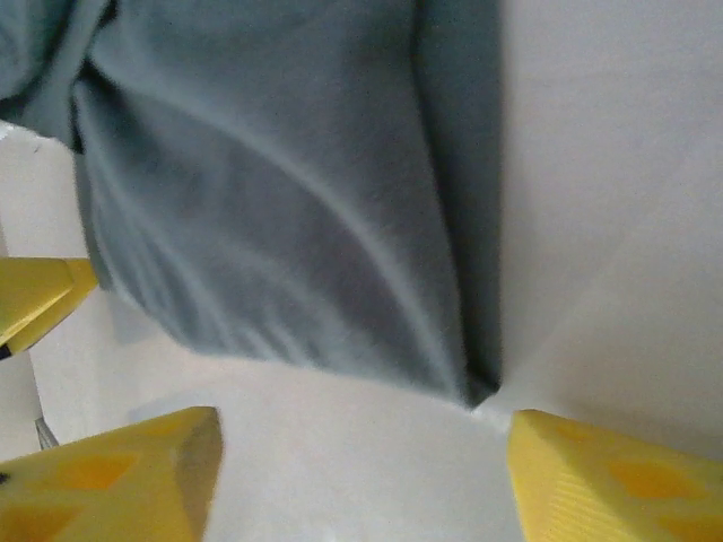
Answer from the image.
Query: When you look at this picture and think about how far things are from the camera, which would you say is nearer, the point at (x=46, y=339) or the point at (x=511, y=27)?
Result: The point at (x=511, y=27).
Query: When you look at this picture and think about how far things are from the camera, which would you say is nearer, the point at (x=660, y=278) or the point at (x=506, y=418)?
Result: The point at (x=660, y=278).
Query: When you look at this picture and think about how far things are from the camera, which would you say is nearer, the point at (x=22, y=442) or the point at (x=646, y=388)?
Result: The point at (x=646, y=388).
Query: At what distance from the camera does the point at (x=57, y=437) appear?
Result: 22.6 inches.
